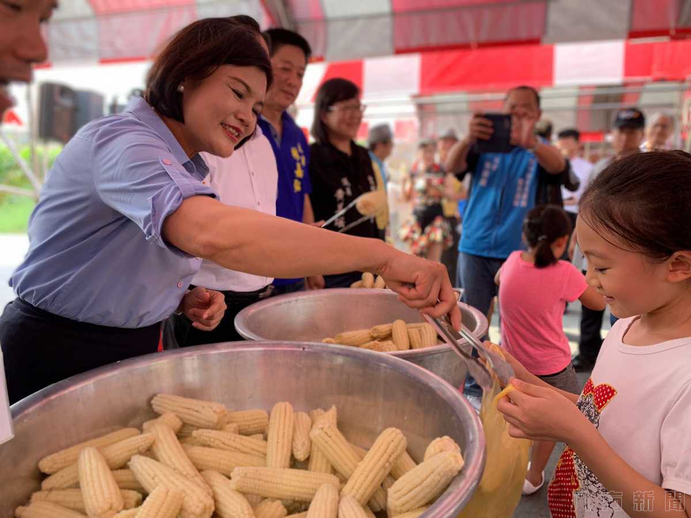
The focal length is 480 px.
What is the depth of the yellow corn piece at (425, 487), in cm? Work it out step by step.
Opposite edges: (386, 509), (461, 458)
True span ≈ 15.7 cm
Apparent span = √((461 - 386)² + (509 - 458)²) = 91 px
Distance = focal length × true span / apparent span = 480 × 15.7 / 91 = 82.8 cm
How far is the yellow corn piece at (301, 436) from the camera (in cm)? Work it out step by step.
Opposite edges: (304, 412), (300, 461)
True span ≈ 11.3 cm
Apparent span = √((304 - 300)² + (461 - 412)²) = 49 px
Distance = focal length × true span / apparent span = 480 × 11.3 / 49 = 110.7 cm
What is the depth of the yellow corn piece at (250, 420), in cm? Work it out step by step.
Opposite edges: (227, 421), (268, 417)
True span ≈ 10.1 cm
Apparent span = √((268 - 227)² + (421 - 417)²) = 41 px
Distance = focal length × true span / apparent span = 480 × 10.1 / 41 = 118.2 cm
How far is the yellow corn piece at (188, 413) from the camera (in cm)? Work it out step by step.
Opposite edges: (150, 405), (226, 419)
True span ≈ 18.1 cm
Apparent span = √((226 - 150)² + (419 - 405)²) = 77 px
Distance = focal length × true span / apparent span = 480 × 18.1 / 77 = 112.8 cm
